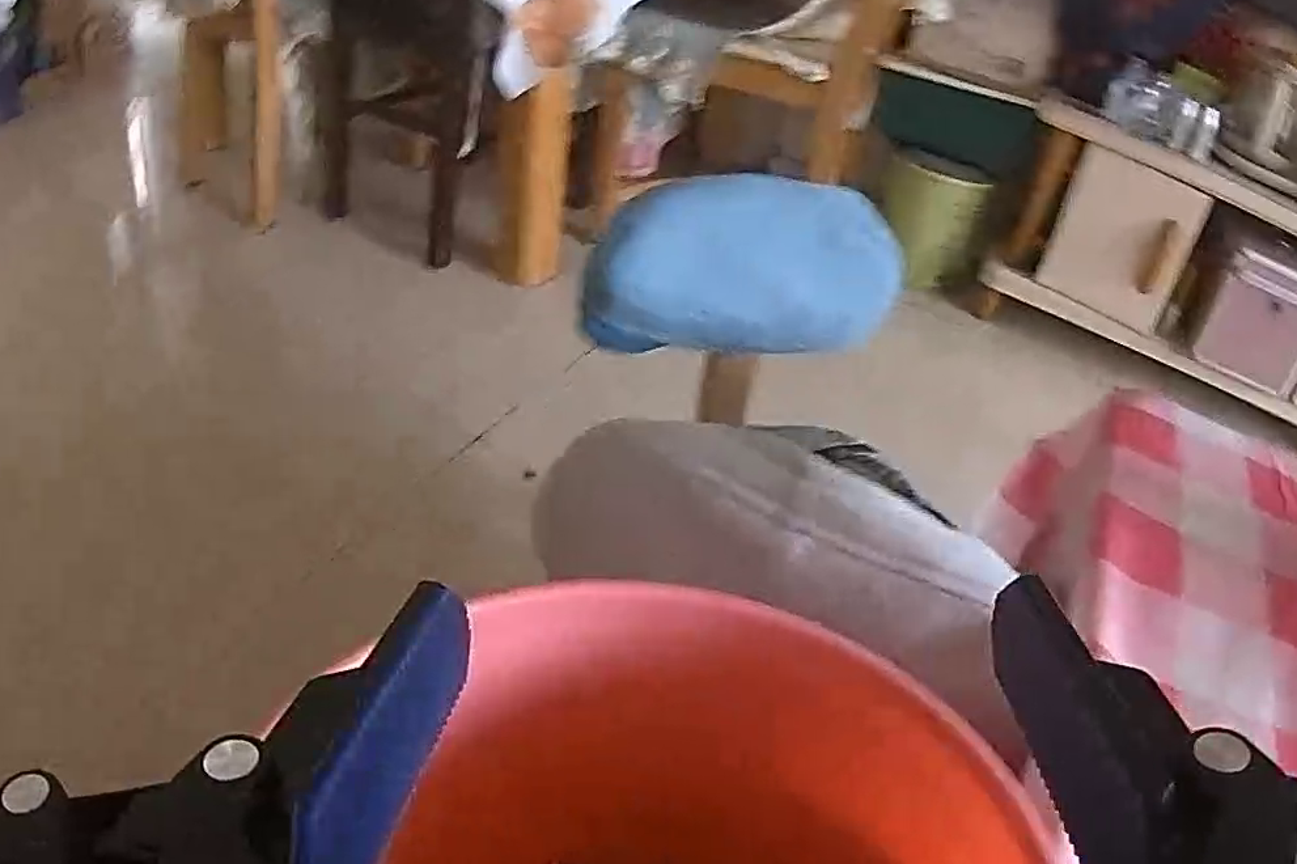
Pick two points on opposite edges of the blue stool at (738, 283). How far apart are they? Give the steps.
Actual size ≈ 14.9 cm
Endpoints: (673, 182), (783, 353)
Size in pixels = √((783 - 673)² + (353 - 182)²) = 203 px
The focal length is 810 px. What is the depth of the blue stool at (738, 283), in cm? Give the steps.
Distance = focal length · actual size / size in pixels = 810 · 14.9 / 203 = 59.5 cm
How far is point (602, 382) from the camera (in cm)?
114.2
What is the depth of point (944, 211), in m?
1.458
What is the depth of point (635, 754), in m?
0.229
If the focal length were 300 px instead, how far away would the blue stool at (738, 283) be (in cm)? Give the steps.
Distance = focal length · actual size / size in pixels = 300 · 14.9 / 203 = 22.0 cm
